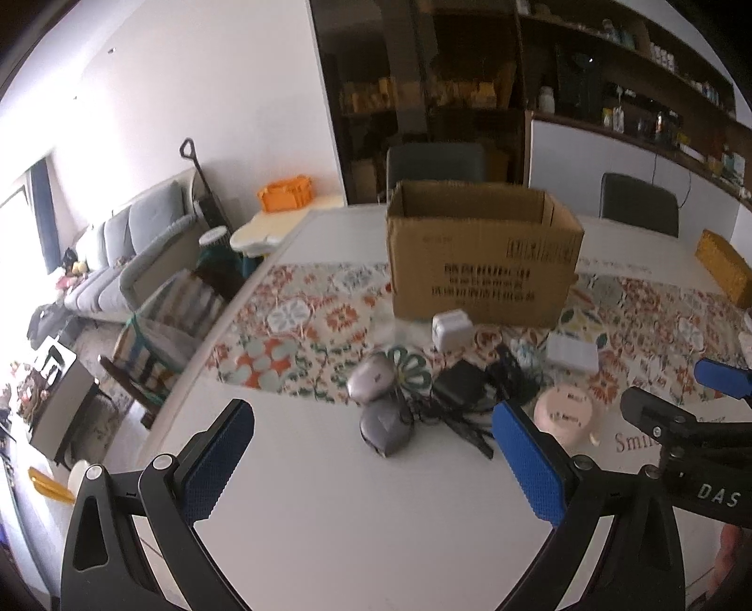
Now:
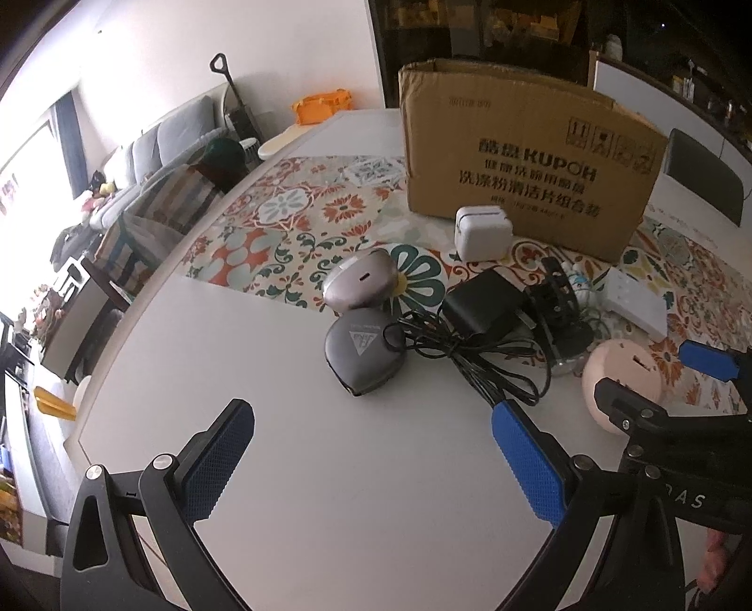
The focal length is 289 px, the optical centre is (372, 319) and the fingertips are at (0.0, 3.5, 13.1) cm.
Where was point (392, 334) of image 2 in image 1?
[405, 413]
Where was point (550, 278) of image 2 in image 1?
[502, 359]
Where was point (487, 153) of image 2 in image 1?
[450, 273]
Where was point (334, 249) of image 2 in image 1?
[343, 354]
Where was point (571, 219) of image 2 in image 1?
[515, 305]
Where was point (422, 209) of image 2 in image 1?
[405, 316]
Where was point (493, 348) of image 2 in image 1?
[471, 410]
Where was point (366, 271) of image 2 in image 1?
[378, 373]
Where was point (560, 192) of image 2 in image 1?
[505, 290]
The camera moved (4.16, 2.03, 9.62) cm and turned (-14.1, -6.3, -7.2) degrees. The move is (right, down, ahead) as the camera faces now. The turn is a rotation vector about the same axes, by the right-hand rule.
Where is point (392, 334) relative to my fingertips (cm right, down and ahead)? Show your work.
Same point in image 1: (405, 413)
Lens distortion: small
With the camera's turn undone = (405, 413) rotated by (14.1, 6.3, 7.2) degrees = (428, 345)
Disparity in x = 428 - 392 = 36 px
Pixels from centre = 428 - 372 = 56 px
Depth = (focal length · move right - pixels from centre · move ahead) / disparity = (289 · 4.16 - 56 · 9.62) / 36 = (1202.24 - 538.72) / 36 = 663.52 / 36 = 18.4 cm
Right of the camera = (x - centre x) · depth / focal length = (392 - 372) · 18.4 / 289 = 1.3 cm
Down from the camera = (y - centre y) · depth / focal length = (334 - 319) · 18.4 / 289 = 1.0 cm
From the fingertips = (right, down, depth) - fingertips = (1.3, 1.0, 18.4) - (0.0, 3.5, 13.1) = (1.3, -2.5, 5.3) cm
Would the fingertips close on that exact spot? no
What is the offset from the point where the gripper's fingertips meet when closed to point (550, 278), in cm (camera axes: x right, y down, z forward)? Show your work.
Same point in image 1: (502, 359)
Lens distortion: too large to triangulate
Estimated depth ≈ 16.5 cm
Right of the camera ≈ 11.8 cm
Down from the camera ≈ -2.7 cm
From the fingertips = (right, down, depth) - fingertips = (11.8, -2.7, 16.5) - (0.0, 3.5, 13.1) = (11.8, -6.2, 3.4) cm
Would the fingertips close on that exact spot? no
